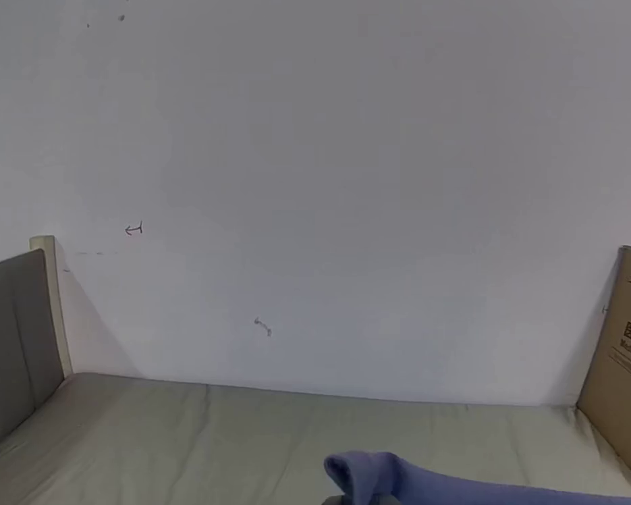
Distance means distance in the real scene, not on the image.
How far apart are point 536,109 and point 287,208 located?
25.25 inches

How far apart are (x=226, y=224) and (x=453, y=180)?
0.53 meters

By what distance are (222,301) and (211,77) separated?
0.53 meters

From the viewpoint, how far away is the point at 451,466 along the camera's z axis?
0.65 meters

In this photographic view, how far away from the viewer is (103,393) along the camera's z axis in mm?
844

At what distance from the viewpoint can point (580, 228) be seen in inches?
32.80

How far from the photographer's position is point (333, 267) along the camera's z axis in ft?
2.90

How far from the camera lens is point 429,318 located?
890 millimetres

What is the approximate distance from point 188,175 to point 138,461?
623 mm

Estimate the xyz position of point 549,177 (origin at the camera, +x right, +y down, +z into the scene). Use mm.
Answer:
(555, -209, 822)

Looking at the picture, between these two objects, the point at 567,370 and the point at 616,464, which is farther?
the point at 567,370

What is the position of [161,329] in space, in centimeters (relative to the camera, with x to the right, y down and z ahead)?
(-40.0, 18.3, 93.3)

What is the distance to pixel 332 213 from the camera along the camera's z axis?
867 millimetres

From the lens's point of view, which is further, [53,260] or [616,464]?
[53,260]

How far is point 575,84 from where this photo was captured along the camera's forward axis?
77.8 cm

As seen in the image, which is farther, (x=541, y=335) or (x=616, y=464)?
(x=541, y=335)

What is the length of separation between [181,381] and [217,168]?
1.791 feet

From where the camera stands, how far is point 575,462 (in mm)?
638

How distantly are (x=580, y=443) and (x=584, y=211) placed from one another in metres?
0.59

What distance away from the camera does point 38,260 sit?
32.81 inches

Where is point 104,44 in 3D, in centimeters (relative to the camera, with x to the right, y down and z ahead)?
(-53.9, -55.7, 82.4)
